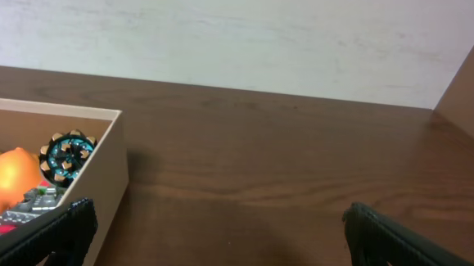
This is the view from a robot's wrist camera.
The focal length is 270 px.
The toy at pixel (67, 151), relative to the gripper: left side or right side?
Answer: Left.
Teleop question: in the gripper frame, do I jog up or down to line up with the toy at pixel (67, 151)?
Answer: Down.
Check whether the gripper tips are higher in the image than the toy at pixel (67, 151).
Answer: No.
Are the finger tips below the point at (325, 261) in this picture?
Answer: No.
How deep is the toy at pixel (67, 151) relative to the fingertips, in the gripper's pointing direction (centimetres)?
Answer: 12.2 cm.
